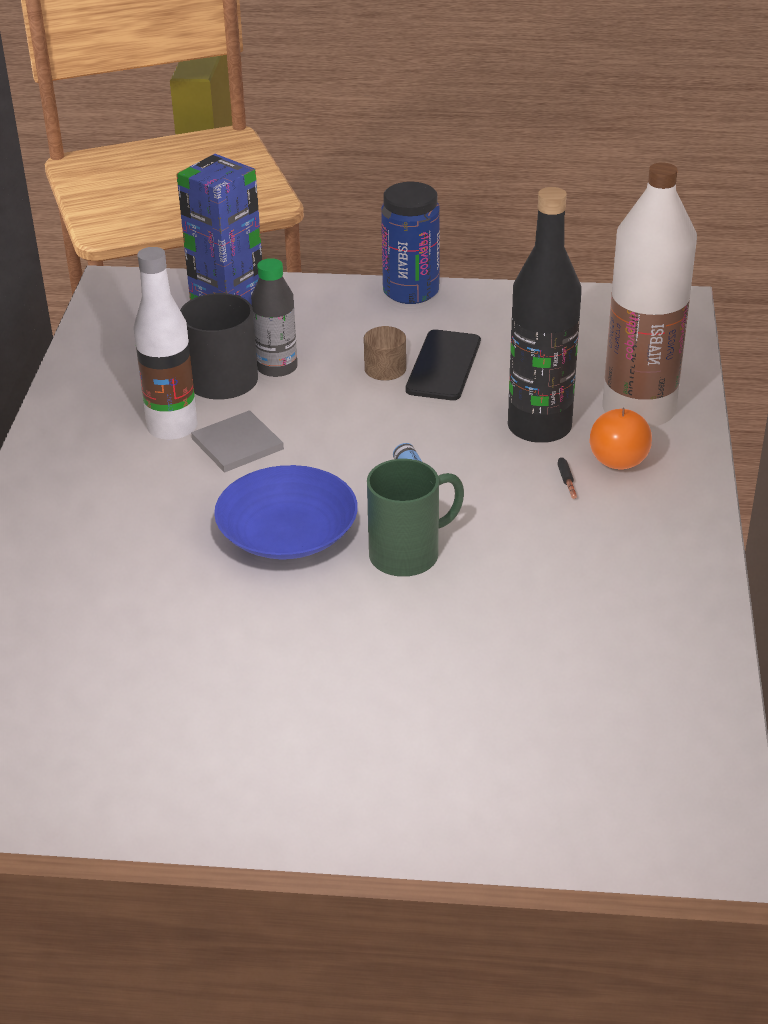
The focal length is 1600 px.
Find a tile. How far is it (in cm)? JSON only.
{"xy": [237, 441], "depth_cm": 185.4}
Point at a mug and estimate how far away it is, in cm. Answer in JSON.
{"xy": [221, 350], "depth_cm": 189.5}
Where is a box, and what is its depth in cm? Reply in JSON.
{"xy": [220, 227], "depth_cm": 196.1}
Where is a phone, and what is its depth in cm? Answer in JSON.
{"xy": [443, 365], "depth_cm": 197.4}
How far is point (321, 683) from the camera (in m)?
1.558
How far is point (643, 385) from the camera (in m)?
1.842
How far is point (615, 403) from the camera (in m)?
1.876
